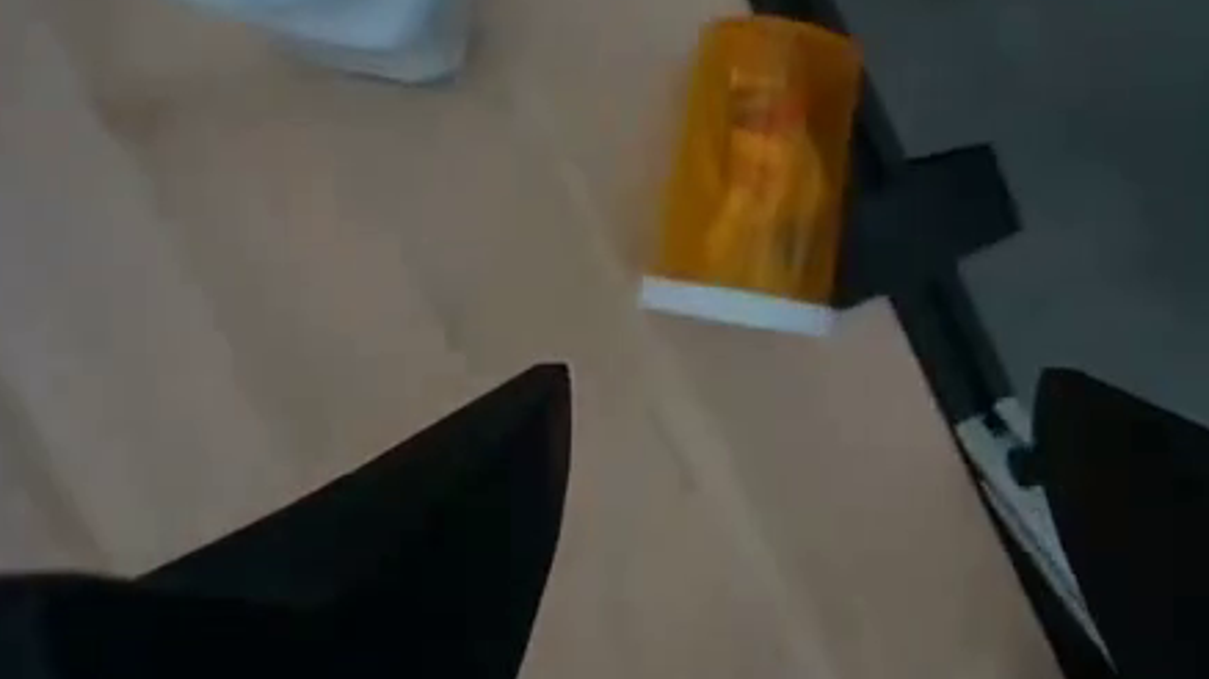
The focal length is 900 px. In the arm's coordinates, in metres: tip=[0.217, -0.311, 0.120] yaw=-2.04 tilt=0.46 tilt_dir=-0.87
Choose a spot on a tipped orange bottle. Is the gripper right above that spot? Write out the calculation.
Tipped orange bottle: at (752, 172)
Spot straight below the gripper: (687, 369)
Gap right in the picture ≈ 0.010 m
Gap up in the picture ≈ 0.045 m
Picture right, in the arm's axes = (cos(yaw), sin(yaw)) = (cos(-2.04), sin(-2.04)) = (-0.452, -0.892)
Picture up, in the arm's axes = (-sin(yaw), cos(yaw)) = (0.892, -0.452)
Move = gap right × picture right + gap up × picture up = 0.010 × (-0.452, -0.892) + 0.045 × (0.892, -0.452) = (0.036, -0.029) m
New position = tip + move = (0.217, -0.311) + (0.036, -0.029) = (0.253, -0.340) m
Distance to move = √(0.036² + (-0.029)²) = 0.046 m
Lined up (within 0.02 m)? 0.046 ≥ 0.02, so no
